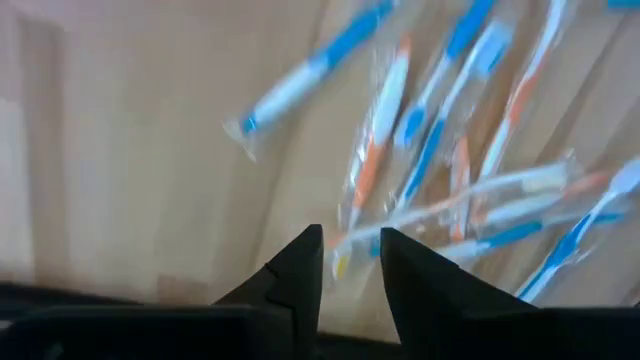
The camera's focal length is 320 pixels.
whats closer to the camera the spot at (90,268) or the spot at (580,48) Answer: The spot at (580,48)
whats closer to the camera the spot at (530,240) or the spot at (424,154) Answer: The spot at (424,154)
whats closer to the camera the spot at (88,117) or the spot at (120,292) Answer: The spot at (88,117)
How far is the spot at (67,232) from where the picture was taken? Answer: 9.2 in
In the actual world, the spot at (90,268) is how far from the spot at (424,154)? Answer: 10.5 in
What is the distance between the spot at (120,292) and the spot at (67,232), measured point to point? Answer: 2.5 in
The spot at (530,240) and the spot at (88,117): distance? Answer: 13.4 in
